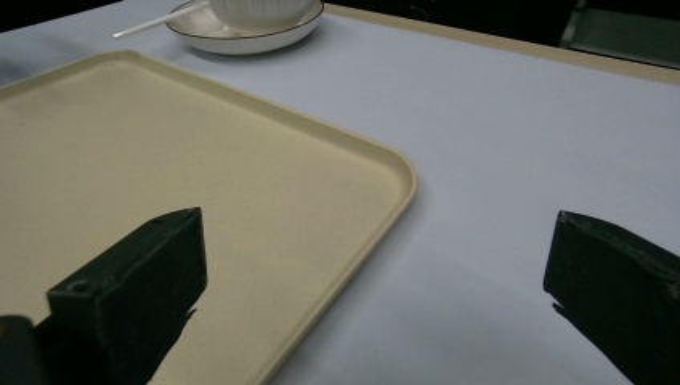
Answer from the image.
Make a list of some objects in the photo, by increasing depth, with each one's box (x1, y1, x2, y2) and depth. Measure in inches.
- beige tray: [0, 51, 417, 385], 10.6 in
- white saucer: [167, 0, 324, 55], 16.3 in

